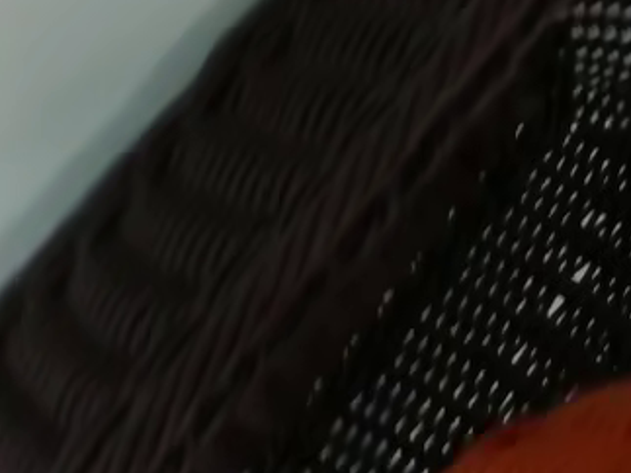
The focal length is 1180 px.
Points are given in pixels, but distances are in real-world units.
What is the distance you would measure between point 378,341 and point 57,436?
0.641 feet

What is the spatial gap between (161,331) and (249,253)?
0.024m

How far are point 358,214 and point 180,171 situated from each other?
66 mm

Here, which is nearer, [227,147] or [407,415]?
[227,147]

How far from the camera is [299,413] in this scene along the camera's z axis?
15.89 inches

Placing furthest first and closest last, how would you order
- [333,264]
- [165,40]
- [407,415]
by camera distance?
[407,415] → [165,40] → [333,264]

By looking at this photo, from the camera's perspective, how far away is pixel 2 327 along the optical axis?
281 mm

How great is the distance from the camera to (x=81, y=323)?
25.5cm

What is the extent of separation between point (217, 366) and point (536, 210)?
0.750ft

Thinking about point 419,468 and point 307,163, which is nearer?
point 307,163

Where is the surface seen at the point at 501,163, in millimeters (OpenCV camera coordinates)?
(66, -26, 423)

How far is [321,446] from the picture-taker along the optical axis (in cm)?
40.1

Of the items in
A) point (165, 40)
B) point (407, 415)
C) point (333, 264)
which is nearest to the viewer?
point (333, 264)

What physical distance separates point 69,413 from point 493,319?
208mm

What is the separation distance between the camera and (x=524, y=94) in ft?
1.354

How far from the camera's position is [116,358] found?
237 mm

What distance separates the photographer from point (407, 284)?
416mm

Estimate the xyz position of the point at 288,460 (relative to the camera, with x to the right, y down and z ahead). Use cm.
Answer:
(-0.9, 7.6, 40.0)

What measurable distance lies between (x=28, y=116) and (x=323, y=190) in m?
0.091

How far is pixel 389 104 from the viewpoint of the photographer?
0.233m

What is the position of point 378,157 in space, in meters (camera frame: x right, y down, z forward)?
(0.012, -0.015, 0.224)

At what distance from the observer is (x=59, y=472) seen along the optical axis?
0.224 metres
